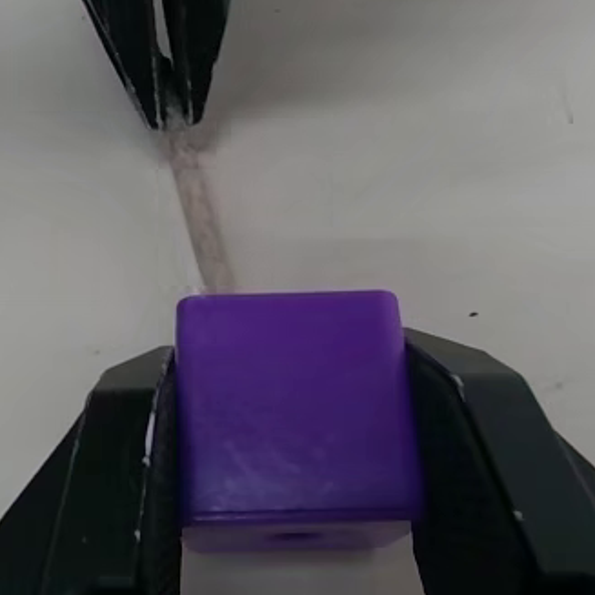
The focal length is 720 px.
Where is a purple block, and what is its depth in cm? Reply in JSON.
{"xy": [293, 408], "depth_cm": 8.3}
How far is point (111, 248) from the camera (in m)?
0.126
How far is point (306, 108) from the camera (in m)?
0.140
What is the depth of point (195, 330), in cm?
8.7
